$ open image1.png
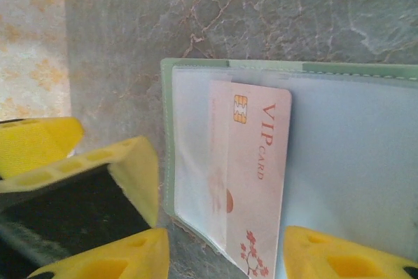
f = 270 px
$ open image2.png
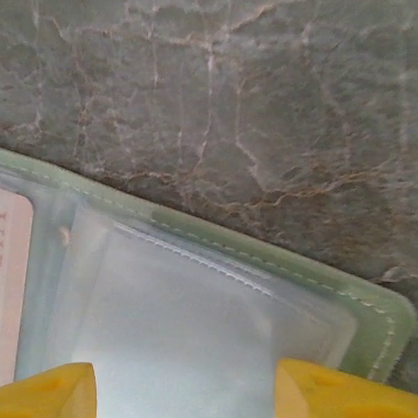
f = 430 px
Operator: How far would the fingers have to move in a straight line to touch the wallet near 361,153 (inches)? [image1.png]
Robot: 2 inches away.
